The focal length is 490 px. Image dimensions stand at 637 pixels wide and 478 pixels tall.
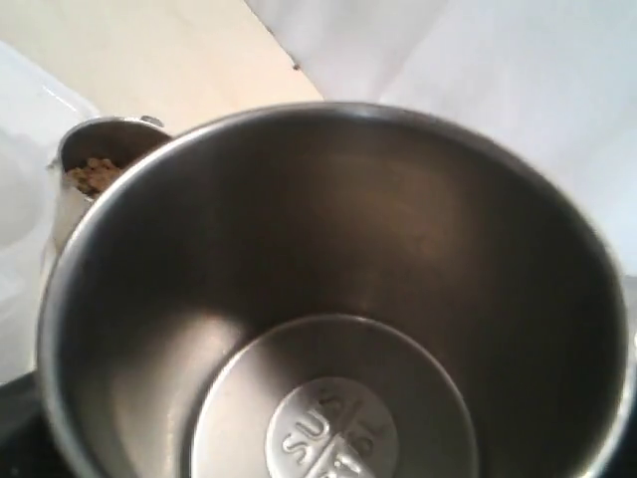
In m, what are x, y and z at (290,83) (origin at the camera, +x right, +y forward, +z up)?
(-0.035, 0.619, 0.171)

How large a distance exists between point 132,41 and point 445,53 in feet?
1.076

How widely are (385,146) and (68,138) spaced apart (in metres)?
0.257

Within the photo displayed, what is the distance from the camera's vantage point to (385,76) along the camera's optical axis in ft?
1.815

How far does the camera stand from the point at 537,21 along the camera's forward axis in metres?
0.426

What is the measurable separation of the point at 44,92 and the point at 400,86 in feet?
1.142

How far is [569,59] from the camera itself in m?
0.416

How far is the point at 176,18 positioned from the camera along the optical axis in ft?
1.970

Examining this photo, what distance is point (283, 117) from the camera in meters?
0.113

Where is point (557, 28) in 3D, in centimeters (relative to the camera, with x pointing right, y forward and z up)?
(20.2, 41.7, 16.0)

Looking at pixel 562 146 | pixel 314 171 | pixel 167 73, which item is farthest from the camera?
pixel 167 73

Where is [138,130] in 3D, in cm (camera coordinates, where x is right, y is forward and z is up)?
(-12.8, 35.4, 6.3)

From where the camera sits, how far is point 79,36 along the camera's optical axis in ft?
1.621

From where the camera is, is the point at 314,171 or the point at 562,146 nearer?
the point at 314,171

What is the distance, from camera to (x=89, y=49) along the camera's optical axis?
0.487 m

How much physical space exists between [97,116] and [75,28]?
5.27 inches

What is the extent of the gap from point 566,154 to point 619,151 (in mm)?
41

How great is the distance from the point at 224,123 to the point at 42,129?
34.8 cm

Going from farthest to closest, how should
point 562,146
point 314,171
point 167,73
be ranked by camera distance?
point 167,73, point 562,146, point 314,171

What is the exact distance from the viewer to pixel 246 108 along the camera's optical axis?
54.0cm

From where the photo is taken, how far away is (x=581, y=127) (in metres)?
0.425

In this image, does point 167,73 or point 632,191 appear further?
point 167,73

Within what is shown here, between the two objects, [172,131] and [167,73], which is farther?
[167,73]
